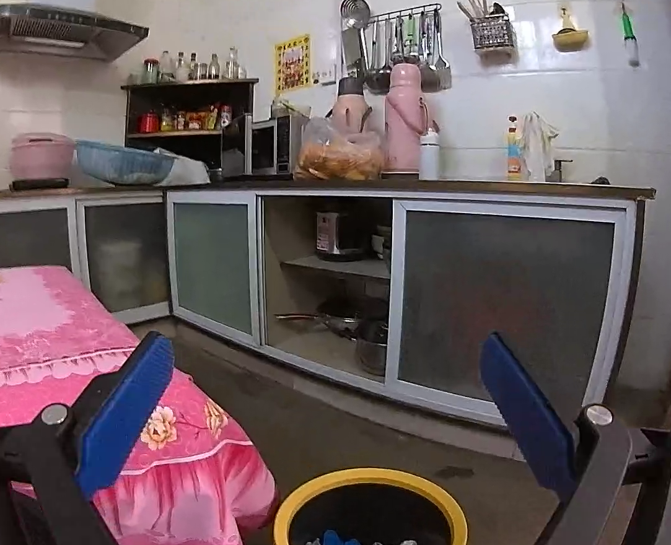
How far apart, point to point, are the spot at (188, 284) and the yellow-rimmed trash bin at (370, 536)?
Answer:
52.4 inches.
does the spot at (57, 270) sit further than 10 inches away from the lens
Answer:
Yes.
Find the real distance, not the image one, between the spot at (469, 507) and the spot at (457, 360).
Answer:
15.7 inches.
Order the spot at (188, 284) and the yellow-rimmed trash bin at (370, 536) by distance to the camera: which is closest?
Answer:
The yellow-rimmed trash bin at (370, 536).
How much distance separates the camera from the spot at (196, 503)?
Answer:
13.9 inches.
